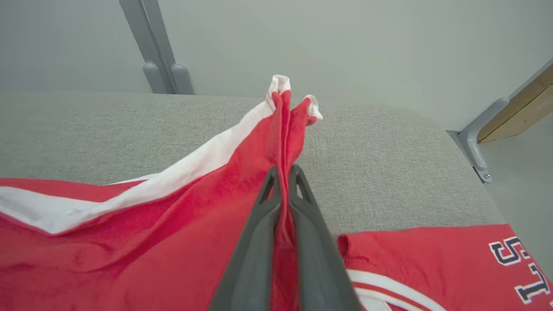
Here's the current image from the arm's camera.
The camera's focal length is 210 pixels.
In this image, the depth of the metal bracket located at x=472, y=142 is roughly 28.4 inches.
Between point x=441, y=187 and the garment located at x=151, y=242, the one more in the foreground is the garment located at x=151, y=242.
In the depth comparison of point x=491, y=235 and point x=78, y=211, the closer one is point x=78, y=211.
